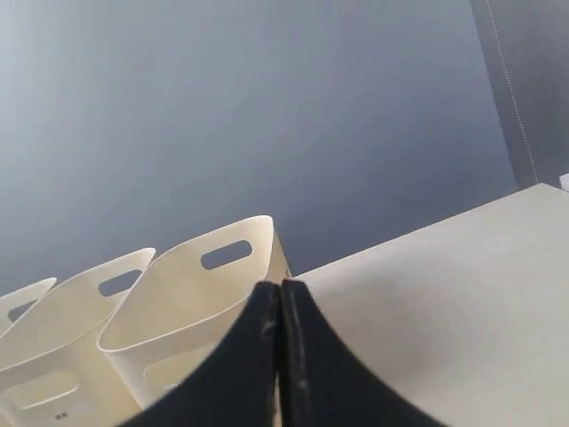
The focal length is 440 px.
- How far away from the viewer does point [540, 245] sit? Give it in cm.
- 53.5 centimeters
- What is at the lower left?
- Cream-coloured bins with cut-out handles are at the lower left.
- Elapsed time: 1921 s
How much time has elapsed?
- The elapsed time is 1921 seconds.
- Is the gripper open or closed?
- It looks closed
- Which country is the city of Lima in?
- Peru
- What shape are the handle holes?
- Elongated rounded slots
